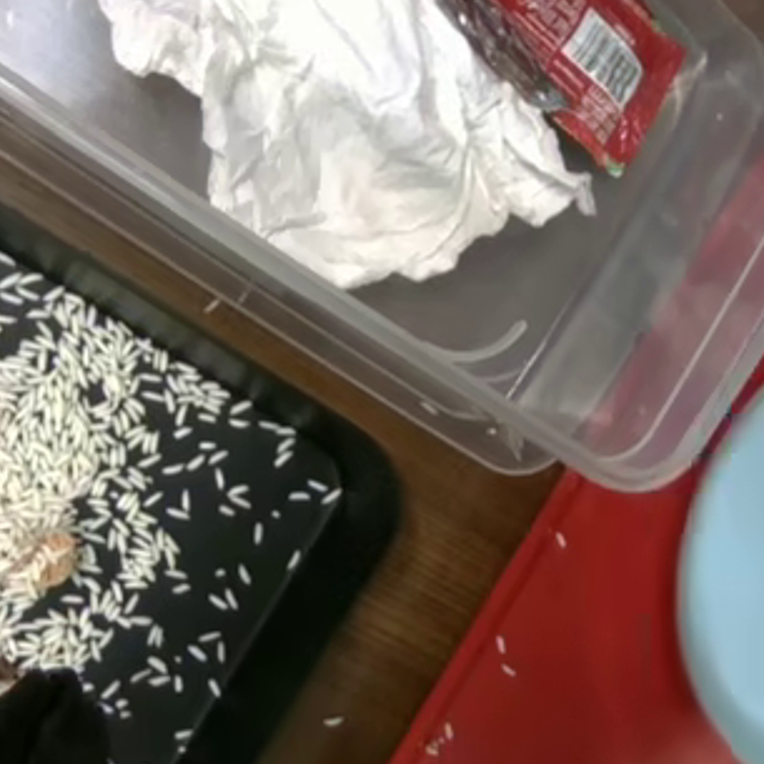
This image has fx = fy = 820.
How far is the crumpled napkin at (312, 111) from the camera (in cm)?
24.4
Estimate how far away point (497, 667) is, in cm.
29.1
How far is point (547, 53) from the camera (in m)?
0.262
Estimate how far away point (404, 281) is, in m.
0.263
